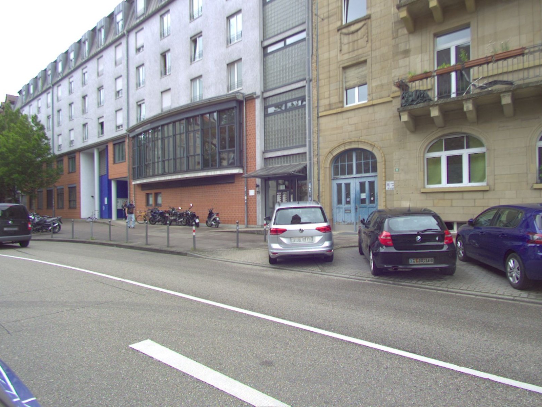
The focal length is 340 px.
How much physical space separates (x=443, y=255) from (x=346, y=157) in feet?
30.9

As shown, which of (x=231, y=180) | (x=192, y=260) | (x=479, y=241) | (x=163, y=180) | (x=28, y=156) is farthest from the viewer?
(x=28, y=156)

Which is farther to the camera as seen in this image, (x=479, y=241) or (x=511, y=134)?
(x=511, y=134)

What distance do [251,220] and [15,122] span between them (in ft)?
115

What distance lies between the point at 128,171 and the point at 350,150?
19.9 m

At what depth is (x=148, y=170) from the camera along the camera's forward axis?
80.1 feet

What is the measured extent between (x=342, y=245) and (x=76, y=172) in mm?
33001

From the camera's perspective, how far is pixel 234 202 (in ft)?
64.7

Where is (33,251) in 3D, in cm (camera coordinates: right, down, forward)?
(-937, 183, 1328)

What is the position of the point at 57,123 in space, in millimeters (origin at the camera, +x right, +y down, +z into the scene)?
(-24791, -9005, 39049)

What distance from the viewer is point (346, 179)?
50.2 feet

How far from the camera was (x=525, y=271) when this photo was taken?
19.3 feet

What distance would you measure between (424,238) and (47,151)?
3639 cm

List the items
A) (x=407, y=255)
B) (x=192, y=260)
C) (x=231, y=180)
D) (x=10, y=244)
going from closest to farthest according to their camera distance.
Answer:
(x=407, y=255) → (x=192, y=260) → (x=10, y=244) → (x=231, y=180)

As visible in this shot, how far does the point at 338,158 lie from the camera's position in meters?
16.1

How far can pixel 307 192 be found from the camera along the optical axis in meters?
18.9

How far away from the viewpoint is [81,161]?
35105 mm

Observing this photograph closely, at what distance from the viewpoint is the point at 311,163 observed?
1617cm

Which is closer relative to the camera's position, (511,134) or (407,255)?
(407,255)

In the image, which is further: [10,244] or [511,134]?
[10,244]

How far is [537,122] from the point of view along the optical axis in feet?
34.1

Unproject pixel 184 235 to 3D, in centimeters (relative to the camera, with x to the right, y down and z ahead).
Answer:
(-435, 159, 1704)

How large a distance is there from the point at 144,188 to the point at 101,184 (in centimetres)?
944
